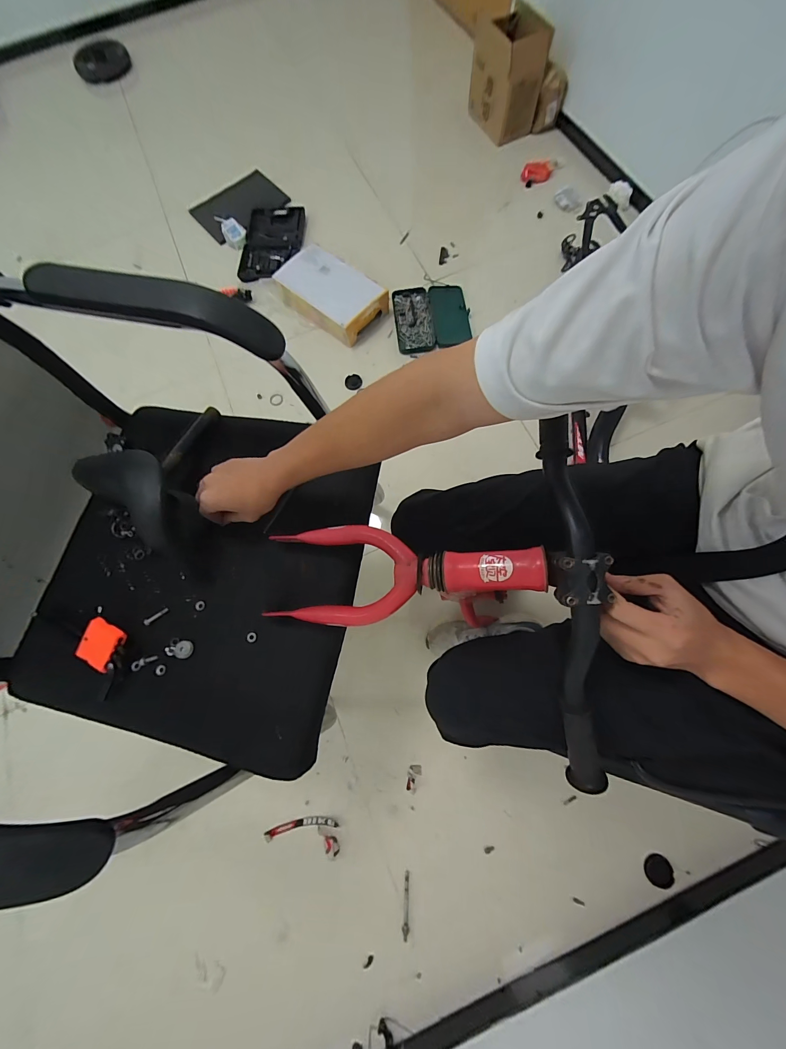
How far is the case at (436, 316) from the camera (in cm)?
112.9
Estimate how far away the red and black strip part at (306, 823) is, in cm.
76.4
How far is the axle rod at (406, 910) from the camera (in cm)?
71.2
